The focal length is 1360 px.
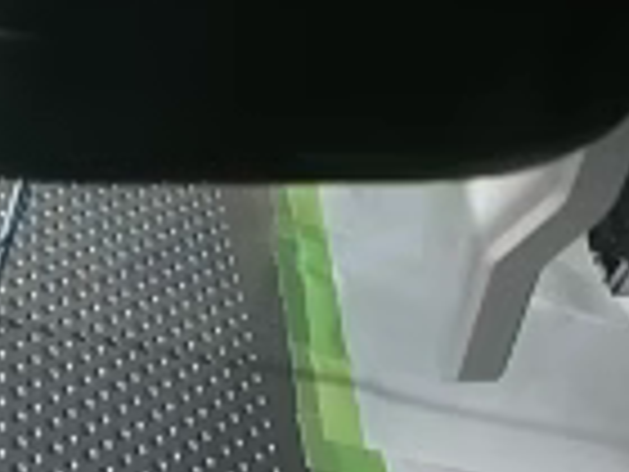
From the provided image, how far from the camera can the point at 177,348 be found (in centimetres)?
82.9

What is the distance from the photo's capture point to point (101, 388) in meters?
0.773

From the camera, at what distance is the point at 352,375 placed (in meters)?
0.878

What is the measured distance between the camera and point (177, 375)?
81.0cm

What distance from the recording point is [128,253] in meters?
0.892

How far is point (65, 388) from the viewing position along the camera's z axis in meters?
0.761

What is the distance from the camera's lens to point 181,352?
827mm

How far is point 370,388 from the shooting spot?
34.44 inches

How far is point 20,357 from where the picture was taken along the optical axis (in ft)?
2.519
